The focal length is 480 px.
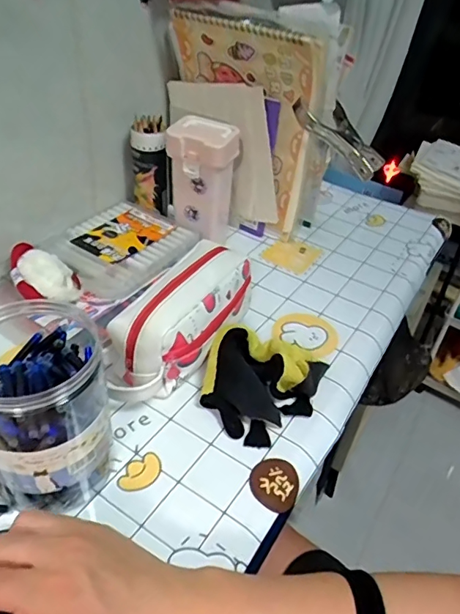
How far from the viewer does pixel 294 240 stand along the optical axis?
0.76 metres

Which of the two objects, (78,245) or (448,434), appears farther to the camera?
(448,434)

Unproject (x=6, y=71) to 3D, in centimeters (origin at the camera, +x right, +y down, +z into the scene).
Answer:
(-22.9, -24.2, 49.8)

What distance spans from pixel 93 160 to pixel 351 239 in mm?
412

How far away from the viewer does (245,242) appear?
761 mm

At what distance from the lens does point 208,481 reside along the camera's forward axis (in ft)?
1.43

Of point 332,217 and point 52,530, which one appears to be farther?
point 332,217

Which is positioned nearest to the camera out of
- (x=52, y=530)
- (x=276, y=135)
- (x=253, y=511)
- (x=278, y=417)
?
(x=52, y=530)

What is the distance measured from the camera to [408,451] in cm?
165.2

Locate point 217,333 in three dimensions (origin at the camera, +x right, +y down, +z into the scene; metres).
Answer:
(-0.014, 0.029, 0.522)

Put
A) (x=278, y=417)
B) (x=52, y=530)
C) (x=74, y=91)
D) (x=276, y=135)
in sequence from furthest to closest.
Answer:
(x=276, y=135), (x=74, y=91), (x=278, y=417), (x=52, y=530)

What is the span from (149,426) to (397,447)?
4.512ft

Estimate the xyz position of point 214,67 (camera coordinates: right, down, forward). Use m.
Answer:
(-0.021, -0.322, 0.649)

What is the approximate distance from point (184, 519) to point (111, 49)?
1.767ft

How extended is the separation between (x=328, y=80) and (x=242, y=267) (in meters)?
0.28

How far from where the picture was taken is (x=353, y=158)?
0.65 metres

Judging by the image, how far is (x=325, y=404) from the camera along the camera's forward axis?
513 mm

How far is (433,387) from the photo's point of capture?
1.54 metres

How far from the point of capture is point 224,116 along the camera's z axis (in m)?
0.67

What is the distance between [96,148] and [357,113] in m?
1.08

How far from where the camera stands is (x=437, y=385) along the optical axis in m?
1.53

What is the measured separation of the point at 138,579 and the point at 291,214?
0.56 metres

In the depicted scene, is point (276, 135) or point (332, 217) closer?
point (276, 135)
